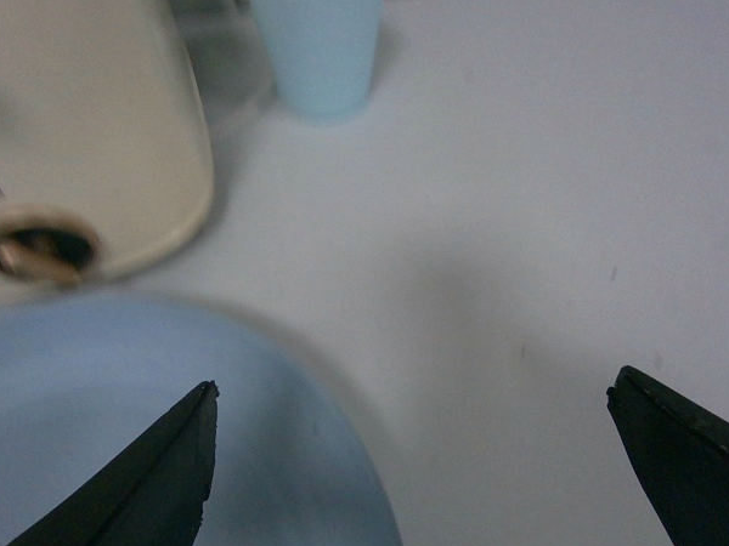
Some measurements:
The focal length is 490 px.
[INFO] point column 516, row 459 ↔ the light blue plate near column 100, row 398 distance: 16.4 centimetres
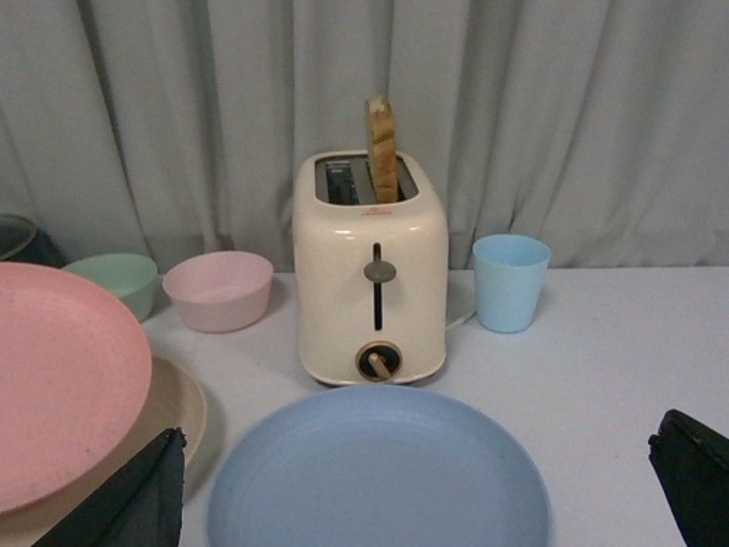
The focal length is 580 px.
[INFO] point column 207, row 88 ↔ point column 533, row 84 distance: 33.3 centimetres
